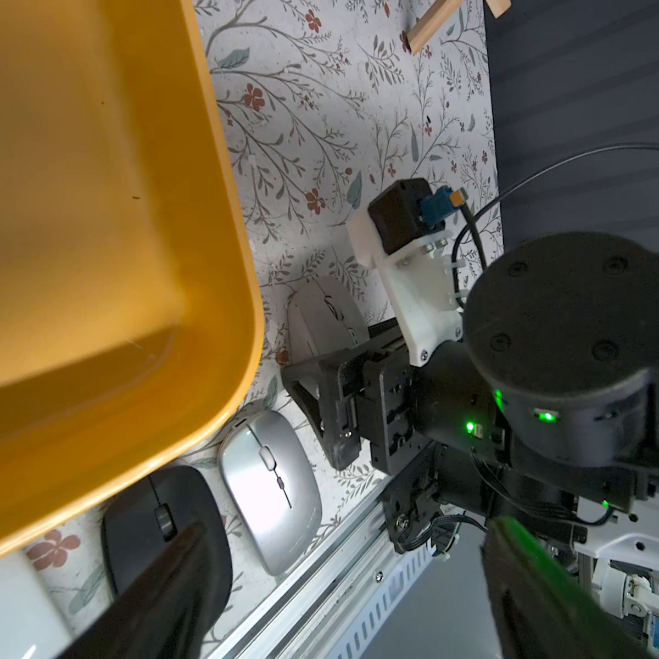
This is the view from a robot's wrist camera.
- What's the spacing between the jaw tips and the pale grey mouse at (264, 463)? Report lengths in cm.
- 14.8 cm
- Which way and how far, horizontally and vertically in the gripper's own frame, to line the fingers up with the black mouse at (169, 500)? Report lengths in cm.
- left: 9.1 cm / down: 7.2 cm
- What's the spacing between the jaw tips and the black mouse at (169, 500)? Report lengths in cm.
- 13.6 cm
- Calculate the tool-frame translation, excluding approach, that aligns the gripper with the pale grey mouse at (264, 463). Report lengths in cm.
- left: 5.0 cm / down: 8.7 cm
